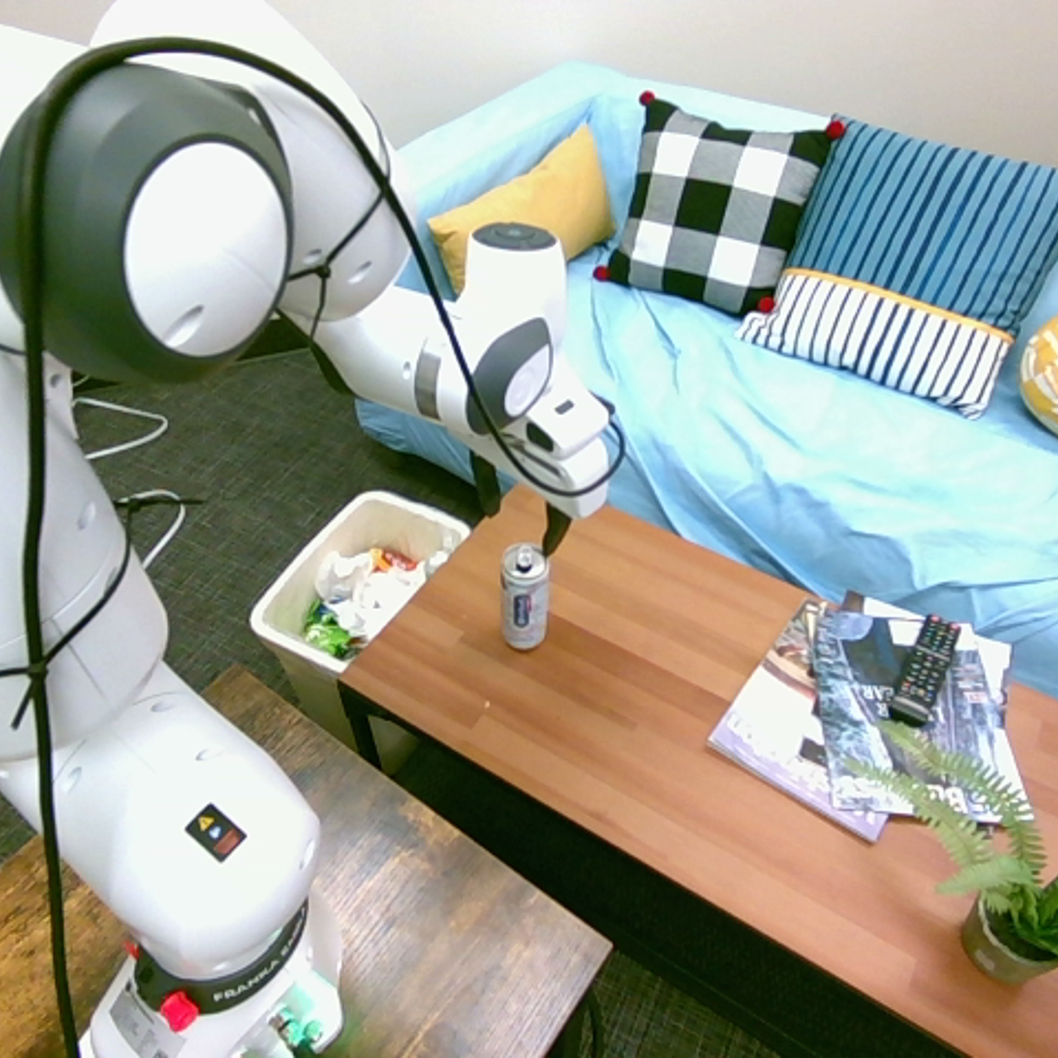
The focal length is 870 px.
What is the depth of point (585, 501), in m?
0.81
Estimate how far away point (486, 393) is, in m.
0.66
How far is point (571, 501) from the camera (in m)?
0.82
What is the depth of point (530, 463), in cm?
84.0
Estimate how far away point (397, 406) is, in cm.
71.2
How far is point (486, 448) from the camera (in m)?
0.89
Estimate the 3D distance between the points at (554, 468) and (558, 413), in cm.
6.2
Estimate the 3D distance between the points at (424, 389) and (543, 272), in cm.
13.4
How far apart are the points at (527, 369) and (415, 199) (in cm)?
21.9
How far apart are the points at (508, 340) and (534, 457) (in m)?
0.18
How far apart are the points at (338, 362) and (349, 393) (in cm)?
3.9
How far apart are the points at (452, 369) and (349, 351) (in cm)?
9.1
